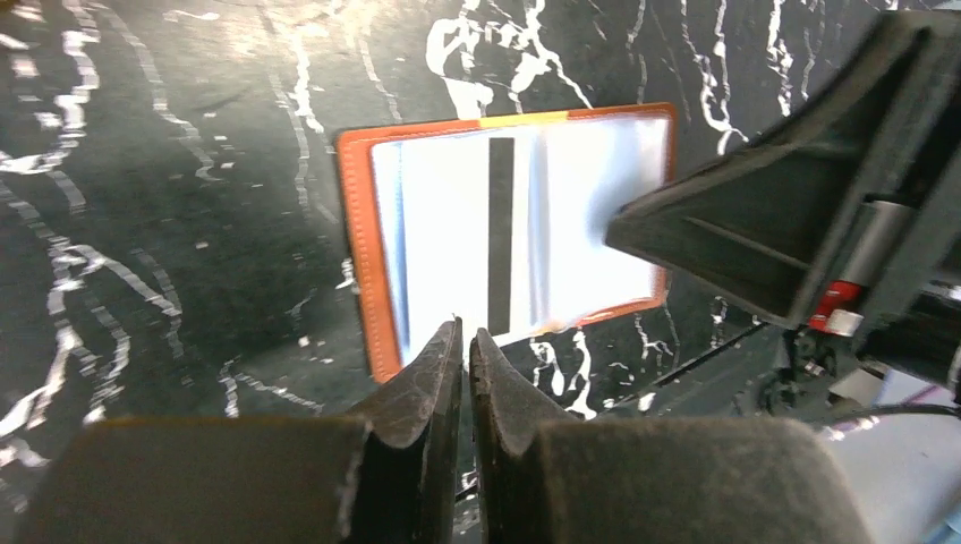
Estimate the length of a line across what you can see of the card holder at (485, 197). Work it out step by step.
Actual size ≈ 10.0 cm
Opposite edges: (503, 116), (530, 335)
Apparent size = √((530 - 503)² + (335 - 116)²) = 221 px
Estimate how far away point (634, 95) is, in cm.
23.2
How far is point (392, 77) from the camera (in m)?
0.18
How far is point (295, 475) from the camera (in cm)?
3.1
